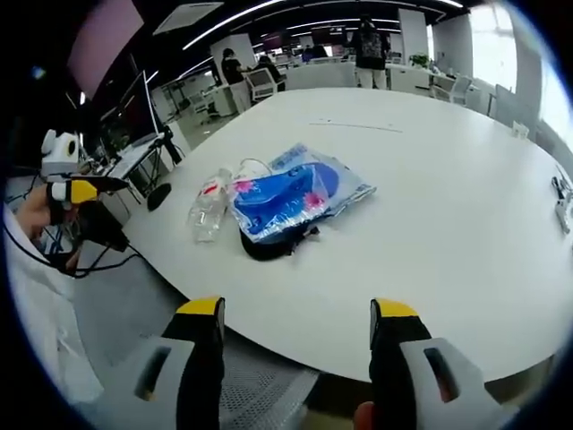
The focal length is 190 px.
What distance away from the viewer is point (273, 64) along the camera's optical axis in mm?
2310

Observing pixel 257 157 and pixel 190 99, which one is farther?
pixel 190 99

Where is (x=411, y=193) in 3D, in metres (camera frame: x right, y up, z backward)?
(0.207, 0.043, -0.289)

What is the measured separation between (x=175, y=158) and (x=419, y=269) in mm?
882

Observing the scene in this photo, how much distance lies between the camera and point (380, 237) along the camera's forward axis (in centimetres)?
25.0

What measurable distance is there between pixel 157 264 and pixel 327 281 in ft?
1.090

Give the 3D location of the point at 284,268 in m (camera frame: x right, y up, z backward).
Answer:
(-0.015, -0.069, -0.253)

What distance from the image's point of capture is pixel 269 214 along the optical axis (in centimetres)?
27.1

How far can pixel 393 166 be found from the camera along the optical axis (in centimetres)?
34.5

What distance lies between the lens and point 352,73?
0.883 metres

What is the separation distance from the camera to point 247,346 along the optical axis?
19.0 centimetres

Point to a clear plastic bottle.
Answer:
(209,211)

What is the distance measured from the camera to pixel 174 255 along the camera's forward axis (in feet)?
1.013

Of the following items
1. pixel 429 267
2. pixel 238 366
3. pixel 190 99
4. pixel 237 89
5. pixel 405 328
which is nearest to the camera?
pixel 405 328

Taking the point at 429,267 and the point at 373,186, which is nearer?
the point at 429,267

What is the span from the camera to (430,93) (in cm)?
184.6

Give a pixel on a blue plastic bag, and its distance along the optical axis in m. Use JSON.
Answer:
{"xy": [286, 197], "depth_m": 0.282}

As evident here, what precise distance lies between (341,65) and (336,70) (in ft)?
0.162

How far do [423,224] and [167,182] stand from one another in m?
0.707
